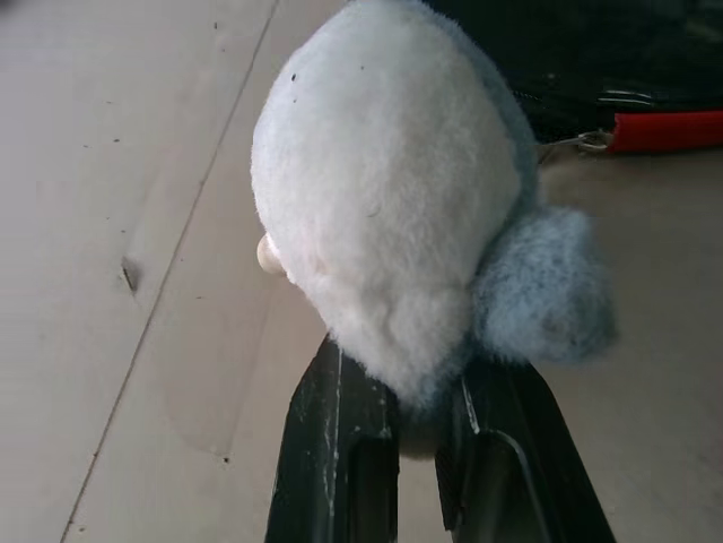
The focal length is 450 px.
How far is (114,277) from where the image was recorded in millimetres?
152

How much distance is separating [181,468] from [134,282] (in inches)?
2.51

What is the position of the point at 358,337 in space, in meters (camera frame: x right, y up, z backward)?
(0.000, -0.009, -0.063)

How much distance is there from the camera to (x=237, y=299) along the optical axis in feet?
0.462

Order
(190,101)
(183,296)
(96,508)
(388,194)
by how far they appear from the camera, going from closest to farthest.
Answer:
1. (388,194)
2. (96,508)
3. (183,296)
4. (190,101)

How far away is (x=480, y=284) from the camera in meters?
0.065

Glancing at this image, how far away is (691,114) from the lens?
0.142m

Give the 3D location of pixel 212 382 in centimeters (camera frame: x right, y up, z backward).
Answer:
(-4.4, -3.2, -13.1)

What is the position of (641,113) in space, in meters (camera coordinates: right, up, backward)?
(0.092, 0.053, -0.145)

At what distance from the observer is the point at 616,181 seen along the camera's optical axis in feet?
0.478

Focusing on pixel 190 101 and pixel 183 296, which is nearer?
pixel 183 296

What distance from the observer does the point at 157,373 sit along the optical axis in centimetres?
13.5

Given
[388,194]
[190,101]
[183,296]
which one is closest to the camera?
[388,194]

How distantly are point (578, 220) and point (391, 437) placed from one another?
4.0 centimetres

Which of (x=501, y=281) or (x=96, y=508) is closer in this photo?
(x=501, y=281)

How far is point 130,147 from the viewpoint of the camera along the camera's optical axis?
0.575 feet

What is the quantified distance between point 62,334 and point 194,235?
0.053 m

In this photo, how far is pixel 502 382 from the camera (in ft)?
0.204

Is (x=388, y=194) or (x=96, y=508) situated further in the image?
(x=96, y=508)

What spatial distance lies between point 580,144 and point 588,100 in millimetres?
15

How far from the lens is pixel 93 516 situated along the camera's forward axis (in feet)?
0.394

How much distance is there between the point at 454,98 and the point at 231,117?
0.136 meters

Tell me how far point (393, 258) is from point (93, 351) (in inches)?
4.81
